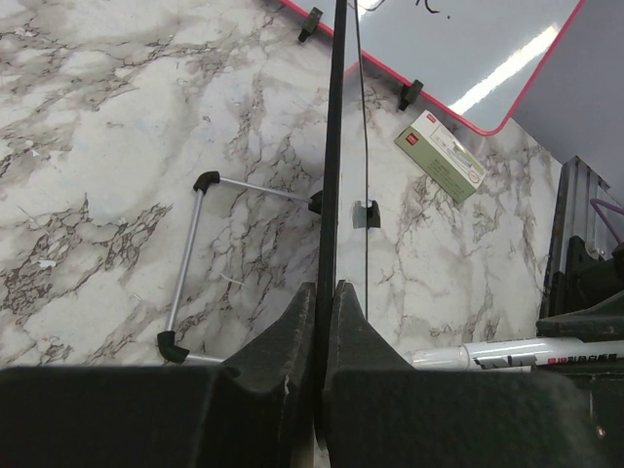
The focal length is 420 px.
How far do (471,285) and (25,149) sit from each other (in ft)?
1.371

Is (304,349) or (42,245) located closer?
(304,349)

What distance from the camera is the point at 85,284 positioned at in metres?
0.286

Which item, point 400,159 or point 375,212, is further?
point 400,159

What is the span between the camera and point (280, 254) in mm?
363

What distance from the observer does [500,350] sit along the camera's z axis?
0.147 metres

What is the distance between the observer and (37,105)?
33.2cm

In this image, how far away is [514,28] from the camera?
0.512 meters

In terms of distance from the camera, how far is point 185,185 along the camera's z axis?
355 mm

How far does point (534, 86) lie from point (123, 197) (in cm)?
68.3

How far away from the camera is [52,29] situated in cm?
37.1

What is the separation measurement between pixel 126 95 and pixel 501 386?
1.318 feet

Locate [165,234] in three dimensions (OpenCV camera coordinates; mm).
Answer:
(-109, 0, 327)

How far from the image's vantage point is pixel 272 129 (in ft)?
1.408

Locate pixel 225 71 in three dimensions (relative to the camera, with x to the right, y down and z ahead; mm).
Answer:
(-87, -165, 439)

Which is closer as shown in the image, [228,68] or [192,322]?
[192,322]

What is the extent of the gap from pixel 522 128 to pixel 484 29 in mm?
247
